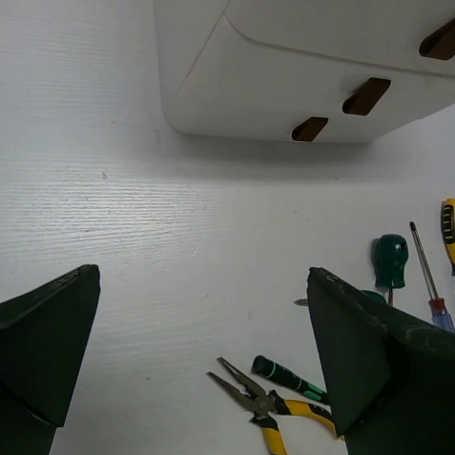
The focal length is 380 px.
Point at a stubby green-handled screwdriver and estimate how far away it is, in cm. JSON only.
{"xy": [390, 250], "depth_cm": 41.2}
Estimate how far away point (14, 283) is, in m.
0.300
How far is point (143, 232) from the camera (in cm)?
34.3
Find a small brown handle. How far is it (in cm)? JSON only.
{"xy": [305, 133], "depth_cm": 36.8}
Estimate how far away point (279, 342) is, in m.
0.377
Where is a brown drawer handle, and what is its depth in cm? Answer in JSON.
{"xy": [454, 35], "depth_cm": 22.6}
